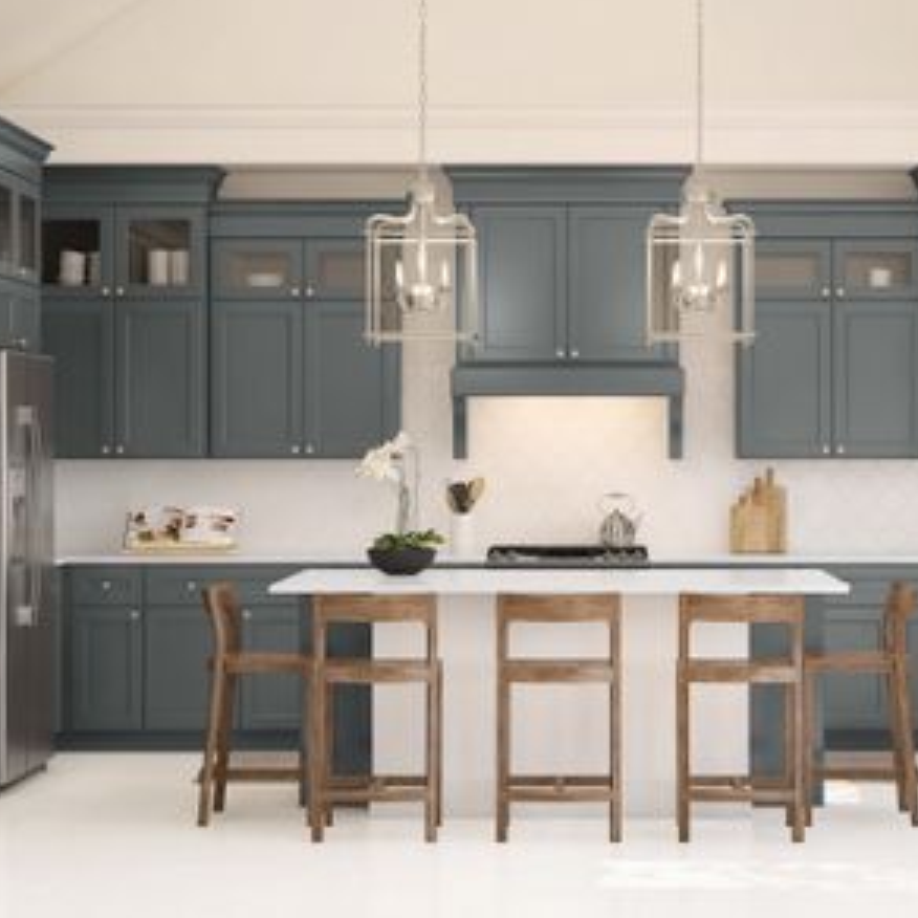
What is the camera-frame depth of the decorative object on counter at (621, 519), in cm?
1048.4
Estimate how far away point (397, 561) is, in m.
8.320
